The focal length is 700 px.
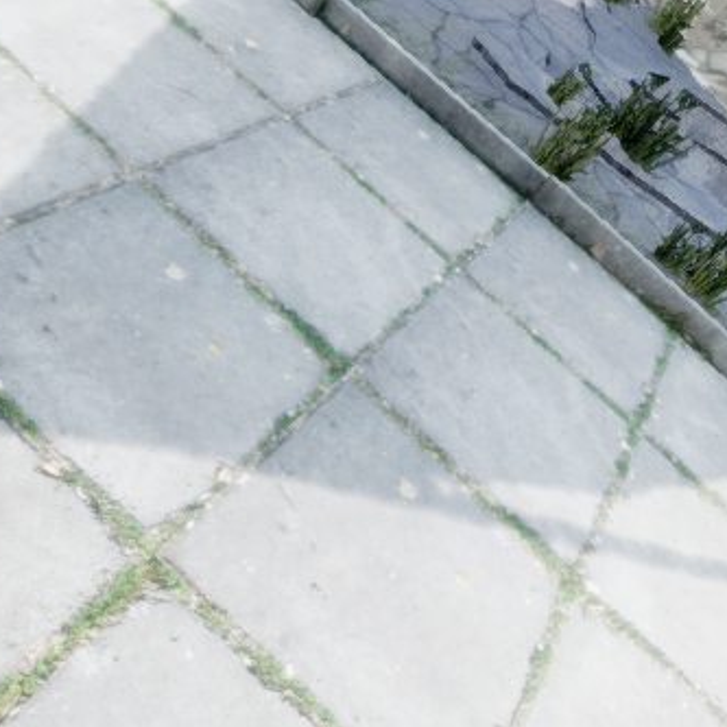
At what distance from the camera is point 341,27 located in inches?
157

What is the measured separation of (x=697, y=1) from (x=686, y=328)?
5.01 m

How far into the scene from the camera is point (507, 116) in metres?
4.56

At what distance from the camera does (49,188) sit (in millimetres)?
2140

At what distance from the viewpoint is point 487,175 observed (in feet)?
12.8

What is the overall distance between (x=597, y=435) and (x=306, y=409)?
4.38 feet

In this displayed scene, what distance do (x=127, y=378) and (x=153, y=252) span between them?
540 mm

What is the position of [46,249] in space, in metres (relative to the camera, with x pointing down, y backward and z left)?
(-0.33, -1.98, 0.93)

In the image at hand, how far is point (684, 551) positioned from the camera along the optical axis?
2751 mm

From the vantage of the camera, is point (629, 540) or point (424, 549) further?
point (629, 540)

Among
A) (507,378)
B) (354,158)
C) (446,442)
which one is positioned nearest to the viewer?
(446,442)

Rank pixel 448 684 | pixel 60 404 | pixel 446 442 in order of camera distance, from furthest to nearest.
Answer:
1. pixel 446 442
2. pixel 448 684
3. pixel 60 404

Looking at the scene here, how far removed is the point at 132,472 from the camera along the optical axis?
1674 mm

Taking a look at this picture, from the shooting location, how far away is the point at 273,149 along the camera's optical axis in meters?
2.98

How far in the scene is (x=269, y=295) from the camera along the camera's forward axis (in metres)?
2.39

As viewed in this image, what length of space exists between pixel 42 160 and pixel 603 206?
3281 millimetres

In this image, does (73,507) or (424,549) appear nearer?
(73,507)

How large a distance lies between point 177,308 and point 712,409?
2652 mm

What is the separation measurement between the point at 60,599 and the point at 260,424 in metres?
0.79

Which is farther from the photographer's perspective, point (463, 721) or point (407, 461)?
point (407, 461)

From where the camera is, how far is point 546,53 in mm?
5770

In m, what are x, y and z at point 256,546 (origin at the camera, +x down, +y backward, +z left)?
(0.48, -1.74, 0.28)

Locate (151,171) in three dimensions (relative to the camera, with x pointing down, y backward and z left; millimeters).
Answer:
(-665, -2465, 756)
